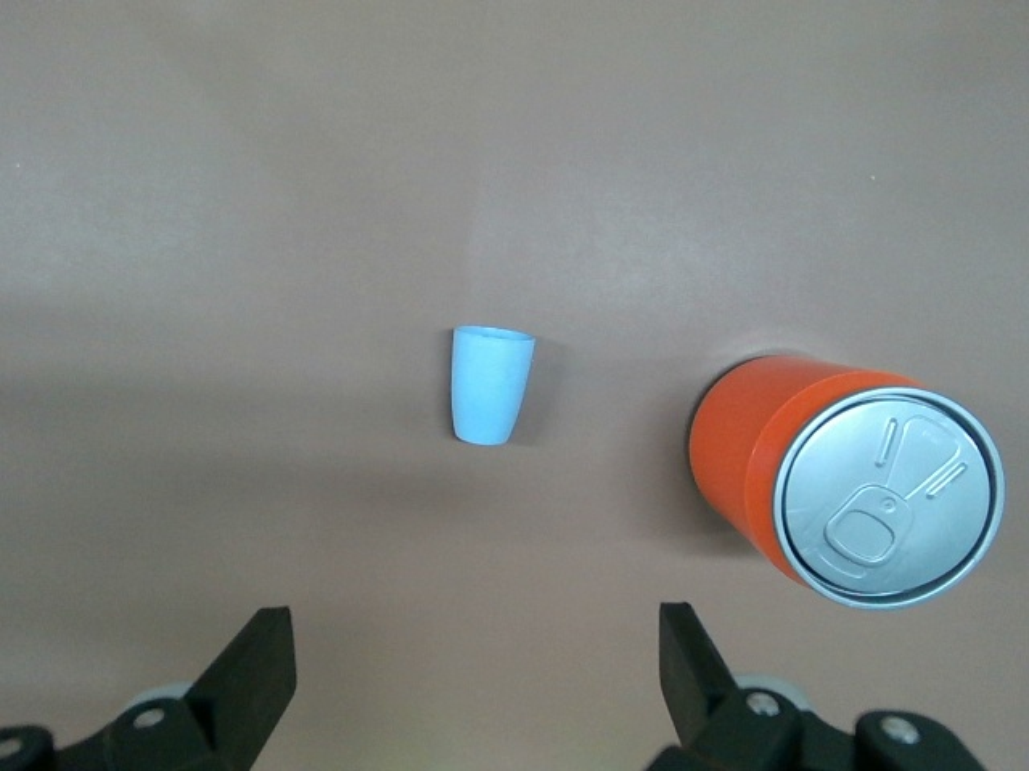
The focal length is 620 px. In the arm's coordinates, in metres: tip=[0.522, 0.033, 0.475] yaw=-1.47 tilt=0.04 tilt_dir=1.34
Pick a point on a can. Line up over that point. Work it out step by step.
Can: pixel (859, 477)
Going straight down, the gripper lands at: (518, 403)
Gap right in the picture ≈ 0.246 m
Gap up in the picture ≈ -0.036 m
Picture right, in the arm's axes = (cos(yaw), sin(yaw)) = (cos(-1.47), sin(-1.47)) = (0.101, -0.995)
Picture up, in the arm's axes = (-sin(yaw), cos(yaw)) = (0.995, 0.101)
Move = gap right * picture right + gap up * picture up = 0.246 * (0.101, -0.995) + (-0.036) * (0.995, 0.101) = (-0.011, -0.248) m
Goal = tip + move = (0.522, 0.033) + (-0.011, -0.248) = (0.511, -0.215) m
Distance to move = sqrt((-0.011)^2 + (-0.248)^2) = 0.248 m
Lined up before moving (within 0.02 m)? 0.248 >= 0.02, so no
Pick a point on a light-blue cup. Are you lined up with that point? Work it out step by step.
Light-blue cup: pixel (491, 365)
Going straight down, the gripper lands at: (518, 403)
Gap right in the picture ≈ -0.024 m
Gap up in the picture ≈ 0.038 m
Picture right, in the arm's axes = (cos(yaw), sin(yaw)) = (cos(-1.47), sin(-1.47)) = (0.101, -0.995)
Picture up, in the arm's axes = (-sin(yaw), cos(yaw)) = (0.995, 0.101)
Move = gap right * picture right + gap up * picture up = -0.024 * (0.101, -0.995) + 0.038 * (0.995, 0.101) = (0.035, 0.028) m
Goal = tip + move = (0.522, 0.033) + (0.035, 0.028) = (0.557, 0.061) m
Distance to move = sqrt(0.035^2 + 0.028^2) = 0.045 m
Lined up (within 0.02 m)? 0.045 >= 0.02, so no
